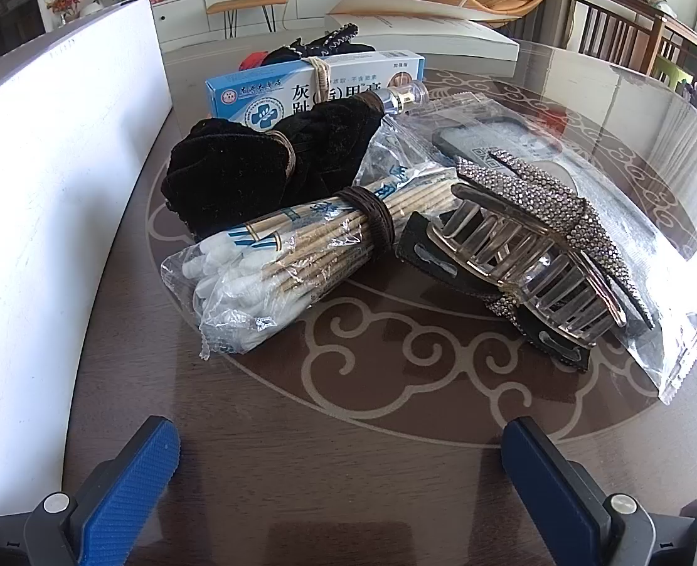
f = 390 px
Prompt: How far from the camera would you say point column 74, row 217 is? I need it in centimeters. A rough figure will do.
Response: 13 centimeters

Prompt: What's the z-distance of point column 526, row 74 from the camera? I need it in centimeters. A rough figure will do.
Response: 34 centimeters

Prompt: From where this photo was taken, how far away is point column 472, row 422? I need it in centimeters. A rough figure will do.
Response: 11 centimeters

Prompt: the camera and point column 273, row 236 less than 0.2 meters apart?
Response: Yes

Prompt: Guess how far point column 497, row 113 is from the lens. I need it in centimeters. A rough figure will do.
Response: 23 centimeters

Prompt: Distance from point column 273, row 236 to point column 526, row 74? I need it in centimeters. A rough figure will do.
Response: 38 centimeters

